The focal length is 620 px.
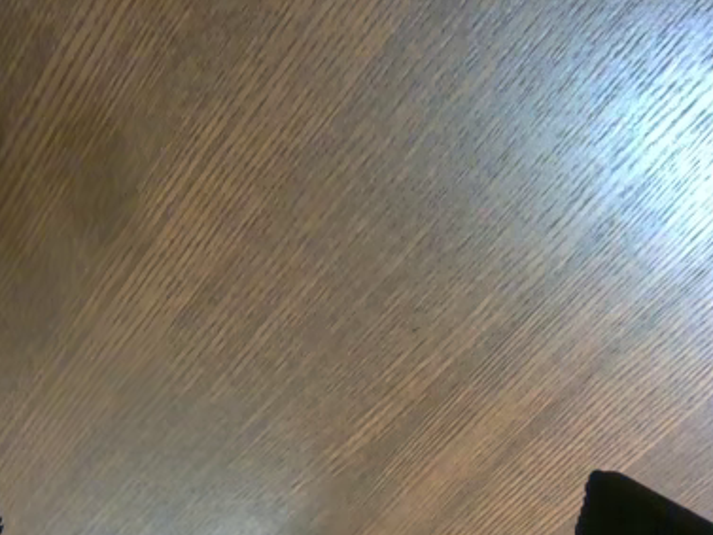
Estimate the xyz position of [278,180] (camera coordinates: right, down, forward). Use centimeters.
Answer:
(-2.6, -2.9, 20.1)

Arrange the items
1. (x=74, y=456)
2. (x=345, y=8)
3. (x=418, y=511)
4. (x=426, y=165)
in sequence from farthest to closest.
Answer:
(x=418, y=511) > (x=74, y=456) > (x=426, y=165) > (x=345, y=8)

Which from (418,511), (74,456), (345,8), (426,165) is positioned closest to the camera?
(345,8)

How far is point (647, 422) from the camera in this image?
25.9cm

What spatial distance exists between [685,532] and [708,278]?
182 millimetres

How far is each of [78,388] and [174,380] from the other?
0.037 m

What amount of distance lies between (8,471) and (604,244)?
0.803 ft

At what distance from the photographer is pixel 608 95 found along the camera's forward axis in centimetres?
20.4

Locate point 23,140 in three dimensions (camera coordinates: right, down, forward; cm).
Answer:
(-10.6, -4.1, 18.5)

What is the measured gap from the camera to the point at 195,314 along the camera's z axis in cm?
21.6

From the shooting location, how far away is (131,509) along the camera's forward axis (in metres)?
0.248

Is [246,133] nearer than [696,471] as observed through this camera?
Yes

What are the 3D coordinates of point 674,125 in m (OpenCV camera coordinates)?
(0.101, -0.046, 0.211)

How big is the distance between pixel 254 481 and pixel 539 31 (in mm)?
195

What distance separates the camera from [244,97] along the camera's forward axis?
0.621ft

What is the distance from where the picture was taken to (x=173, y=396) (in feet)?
0.749

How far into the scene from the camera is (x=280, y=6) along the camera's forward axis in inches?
7.11

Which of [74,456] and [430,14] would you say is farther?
[74,456]

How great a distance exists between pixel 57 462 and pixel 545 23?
0.237 meters

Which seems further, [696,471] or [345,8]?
[696,471]

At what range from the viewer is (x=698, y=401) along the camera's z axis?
257 millimetres

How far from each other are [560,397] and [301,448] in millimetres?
103

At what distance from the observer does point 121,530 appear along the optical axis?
0.252 metres
